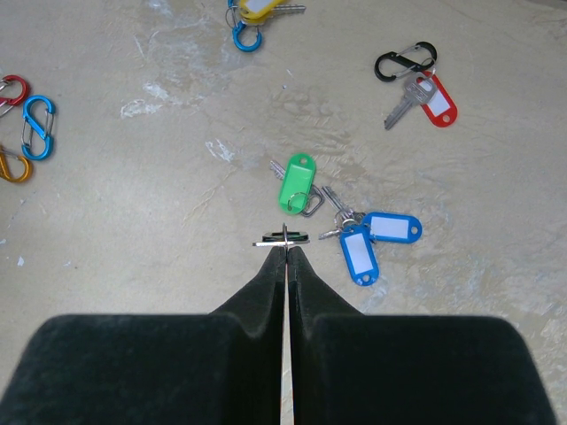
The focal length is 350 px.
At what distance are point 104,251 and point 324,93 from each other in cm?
21.6

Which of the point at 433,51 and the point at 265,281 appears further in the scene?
the point at 433,51

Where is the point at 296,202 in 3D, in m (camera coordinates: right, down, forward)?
(0.005, -0.012, 0.271)

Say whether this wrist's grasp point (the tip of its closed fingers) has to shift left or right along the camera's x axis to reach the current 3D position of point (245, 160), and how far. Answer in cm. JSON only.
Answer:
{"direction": "left", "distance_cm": 3.4}

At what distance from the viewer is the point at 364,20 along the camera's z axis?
28.1cm

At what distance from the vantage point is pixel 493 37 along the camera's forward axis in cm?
28.1

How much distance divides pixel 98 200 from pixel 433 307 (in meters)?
0.280

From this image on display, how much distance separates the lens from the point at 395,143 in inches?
10.95

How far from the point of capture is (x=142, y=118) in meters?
0.278

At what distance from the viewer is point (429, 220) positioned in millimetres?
276

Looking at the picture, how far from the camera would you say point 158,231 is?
275 millimetres

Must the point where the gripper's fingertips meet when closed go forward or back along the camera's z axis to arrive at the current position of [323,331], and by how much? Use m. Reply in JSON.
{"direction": "back", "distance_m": 0.115}

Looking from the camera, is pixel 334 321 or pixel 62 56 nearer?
pixel 334 321

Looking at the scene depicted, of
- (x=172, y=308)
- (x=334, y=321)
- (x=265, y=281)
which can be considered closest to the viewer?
(x=334, y=321)

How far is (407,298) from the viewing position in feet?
0.900

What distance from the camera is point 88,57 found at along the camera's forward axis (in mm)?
279

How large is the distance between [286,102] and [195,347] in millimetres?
267

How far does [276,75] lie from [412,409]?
0.283 metres

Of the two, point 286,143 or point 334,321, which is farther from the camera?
point 286,143

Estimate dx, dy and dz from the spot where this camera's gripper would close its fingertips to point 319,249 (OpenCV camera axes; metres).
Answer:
(0.025, 0.009, 0.126)

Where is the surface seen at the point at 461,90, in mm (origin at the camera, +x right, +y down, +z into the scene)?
(139, -103, 280)

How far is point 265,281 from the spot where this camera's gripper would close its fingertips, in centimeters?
4.8

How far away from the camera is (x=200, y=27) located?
0.920 ft

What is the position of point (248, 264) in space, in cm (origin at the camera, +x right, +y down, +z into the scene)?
(-3.2, 3.7, 27.5)

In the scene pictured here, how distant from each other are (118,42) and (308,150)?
0.584 ft

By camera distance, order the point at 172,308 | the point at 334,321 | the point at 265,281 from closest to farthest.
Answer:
the point at 334,321 < the point at 265,281 < the point at 172,308

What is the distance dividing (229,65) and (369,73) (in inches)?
4.46
